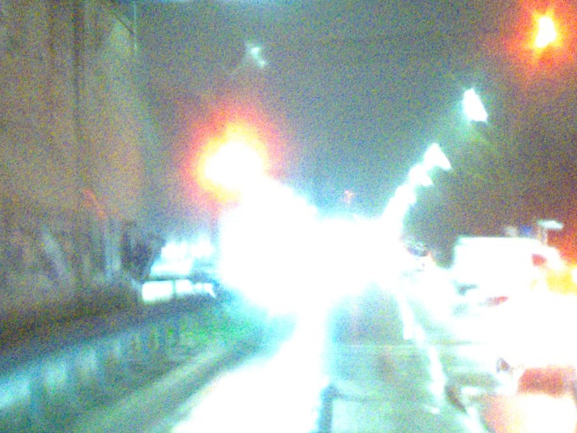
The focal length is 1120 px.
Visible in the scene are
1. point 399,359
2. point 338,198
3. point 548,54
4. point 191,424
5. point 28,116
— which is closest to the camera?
point 191,424

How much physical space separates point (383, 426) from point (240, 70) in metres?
14.8

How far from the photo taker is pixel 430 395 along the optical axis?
12.4 metres

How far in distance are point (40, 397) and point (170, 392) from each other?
1.30 metres

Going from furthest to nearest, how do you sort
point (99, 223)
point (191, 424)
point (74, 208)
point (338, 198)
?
1. point (338, 198)
2. point (99, 223)
3. point (74, 208)
4. point (191, 424)

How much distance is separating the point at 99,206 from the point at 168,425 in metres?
5.08

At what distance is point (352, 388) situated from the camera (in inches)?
504

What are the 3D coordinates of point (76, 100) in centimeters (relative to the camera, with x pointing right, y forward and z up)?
(-252, 1347, 131)

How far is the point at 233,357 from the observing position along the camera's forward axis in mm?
16480

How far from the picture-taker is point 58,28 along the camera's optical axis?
500 inches

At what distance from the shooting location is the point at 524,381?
13.4 meters

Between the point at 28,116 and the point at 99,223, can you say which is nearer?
the point at 28,116

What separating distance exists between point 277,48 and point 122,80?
7.86 meters

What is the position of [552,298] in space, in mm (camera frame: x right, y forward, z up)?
(3254, 13686, -965)

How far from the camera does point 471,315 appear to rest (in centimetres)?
3513

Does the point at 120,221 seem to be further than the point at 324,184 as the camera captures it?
No

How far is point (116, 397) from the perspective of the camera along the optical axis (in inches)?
423

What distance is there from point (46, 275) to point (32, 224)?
0.79 m

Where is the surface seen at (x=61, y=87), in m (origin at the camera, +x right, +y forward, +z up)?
(-2.55, 12.78, 1.39)

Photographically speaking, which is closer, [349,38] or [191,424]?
[191,424]

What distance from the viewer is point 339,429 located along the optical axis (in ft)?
33.0

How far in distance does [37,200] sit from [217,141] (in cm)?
1217

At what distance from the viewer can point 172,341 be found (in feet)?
59.4
